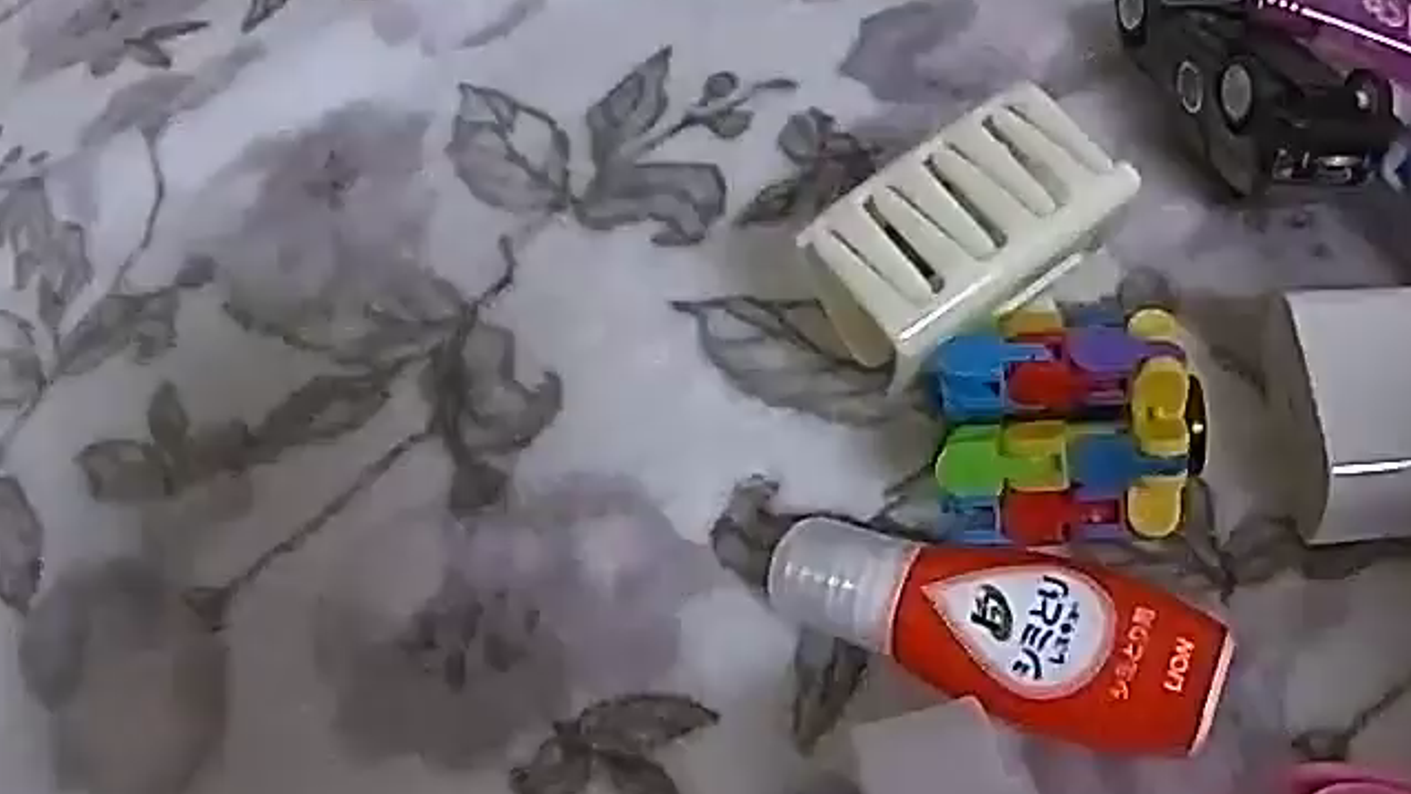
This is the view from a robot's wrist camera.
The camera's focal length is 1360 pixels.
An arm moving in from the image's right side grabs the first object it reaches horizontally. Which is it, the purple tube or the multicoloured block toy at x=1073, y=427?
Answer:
The purple tube.
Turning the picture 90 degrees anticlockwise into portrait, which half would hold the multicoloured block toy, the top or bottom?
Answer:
Top.
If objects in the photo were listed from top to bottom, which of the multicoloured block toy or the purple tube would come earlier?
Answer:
The purple tube.
